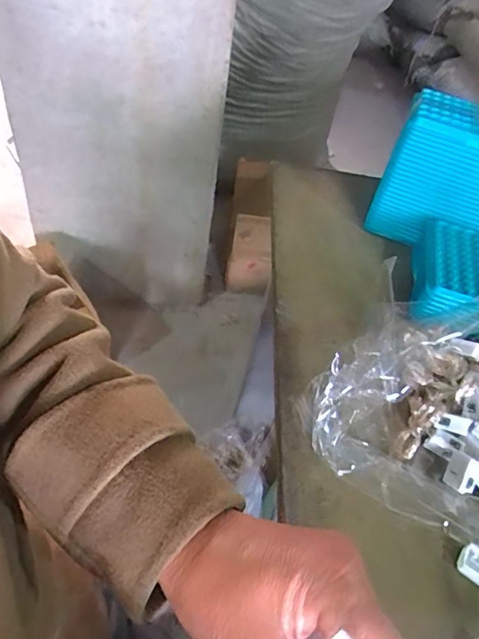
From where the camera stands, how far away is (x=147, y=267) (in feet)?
4.044

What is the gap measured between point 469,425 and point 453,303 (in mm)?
132

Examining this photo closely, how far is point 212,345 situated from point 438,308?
2.940 feet

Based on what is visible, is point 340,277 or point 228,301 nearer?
point 340,277

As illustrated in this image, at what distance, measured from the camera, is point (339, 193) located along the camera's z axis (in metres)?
0.608

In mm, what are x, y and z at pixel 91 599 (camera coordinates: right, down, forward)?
(-112, 211, 350)

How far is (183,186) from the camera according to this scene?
3.584 ft

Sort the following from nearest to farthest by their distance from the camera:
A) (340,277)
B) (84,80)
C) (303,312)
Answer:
(303,312), (340,277), (84,80)

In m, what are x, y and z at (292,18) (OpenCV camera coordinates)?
(0.114, -0.646, 1.047)

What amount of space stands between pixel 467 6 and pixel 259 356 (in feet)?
5.775

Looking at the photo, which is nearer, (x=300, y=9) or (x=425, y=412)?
(x=425, y=412)

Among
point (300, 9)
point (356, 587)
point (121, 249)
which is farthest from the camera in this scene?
point (121, 249)

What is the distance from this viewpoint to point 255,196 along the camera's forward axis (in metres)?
1.418

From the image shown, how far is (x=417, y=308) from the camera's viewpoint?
1.504 feet

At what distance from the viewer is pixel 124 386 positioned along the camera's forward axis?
0.276 m

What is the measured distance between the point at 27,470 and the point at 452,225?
0.477m

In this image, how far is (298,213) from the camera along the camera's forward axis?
568 mm

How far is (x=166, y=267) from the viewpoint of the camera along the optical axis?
49.16 inches

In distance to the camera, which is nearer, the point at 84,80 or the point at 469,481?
the point at 469,481

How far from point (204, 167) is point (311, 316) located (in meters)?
0.696

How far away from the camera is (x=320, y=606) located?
0.592 ft

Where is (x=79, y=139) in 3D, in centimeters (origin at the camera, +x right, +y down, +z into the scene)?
(-32.8, -36.8, 98.9)

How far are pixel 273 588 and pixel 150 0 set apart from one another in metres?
0.874
